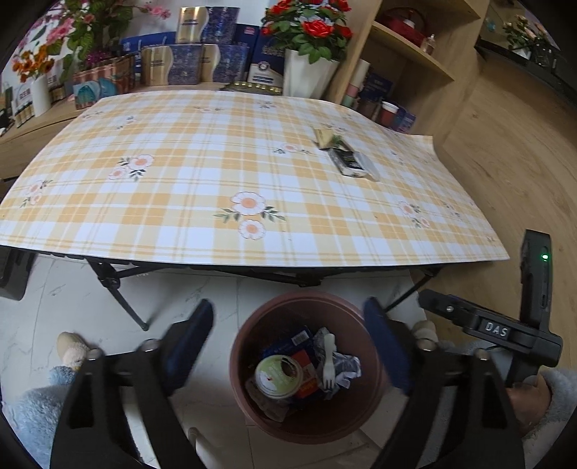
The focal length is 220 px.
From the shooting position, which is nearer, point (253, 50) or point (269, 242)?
point (269, 242)

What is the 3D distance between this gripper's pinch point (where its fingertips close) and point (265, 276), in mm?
236

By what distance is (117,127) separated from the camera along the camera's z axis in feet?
0.966

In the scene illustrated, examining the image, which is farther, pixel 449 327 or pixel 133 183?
pixel 449 327

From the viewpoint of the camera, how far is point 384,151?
492 millimetres

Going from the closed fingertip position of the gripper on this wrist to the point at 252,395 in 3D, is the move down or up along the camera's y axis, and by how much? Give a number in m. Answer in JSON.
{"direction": "down", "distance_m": 0.240}

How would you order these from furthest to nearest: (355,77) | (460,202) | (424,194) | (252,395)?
(355,77)
(460,202)
(424,194)
(252,395)

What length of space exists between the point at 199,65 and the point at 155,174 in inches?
25.67

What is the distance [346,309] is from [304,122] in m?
0.408

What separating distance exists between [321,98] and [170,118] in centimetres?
53.8

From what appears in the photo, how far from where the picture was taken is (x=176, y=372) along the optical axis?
6.4 centimetres

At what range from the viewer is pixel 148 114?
13.47 inches

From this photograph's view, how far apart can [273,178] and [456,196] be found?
0.558 m

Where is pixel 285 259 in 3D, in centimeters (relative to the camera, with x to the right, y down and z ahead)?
(-0.1, 1.8, 21.3)

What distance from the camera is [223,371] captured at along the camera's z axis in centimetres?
52.8

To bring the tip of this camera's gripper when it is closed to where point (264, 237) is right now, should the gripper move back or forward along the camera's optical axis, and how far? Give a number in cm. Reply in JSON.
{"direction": "forward", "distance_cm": 9.2}

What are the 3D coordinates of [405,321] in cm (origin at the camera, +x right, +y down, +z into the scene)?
(48.5, 33.4, 77.2)

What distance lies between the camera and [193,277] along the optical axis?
68.3cm

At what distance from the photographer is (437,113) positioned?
24.66 inches

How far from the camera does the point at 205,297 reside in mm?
655

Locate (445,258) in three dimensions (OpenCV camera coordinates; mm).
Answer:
(255, 30, 290)

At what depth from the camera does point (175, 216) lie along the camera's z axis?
0.209 meters

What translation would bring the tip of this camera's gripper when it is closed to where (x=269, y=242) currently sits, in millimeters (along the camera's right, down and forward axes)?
(-17, -32, 89)

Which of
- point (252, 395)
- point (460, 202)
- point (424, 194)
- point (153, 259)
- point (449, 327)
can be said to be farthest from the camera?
point (449, 327)

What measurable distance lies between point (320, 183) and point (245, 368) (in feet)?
1.078

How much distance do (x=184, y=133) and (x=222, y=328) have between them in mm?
532

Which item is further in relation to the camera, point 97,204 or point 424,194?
point 424,194
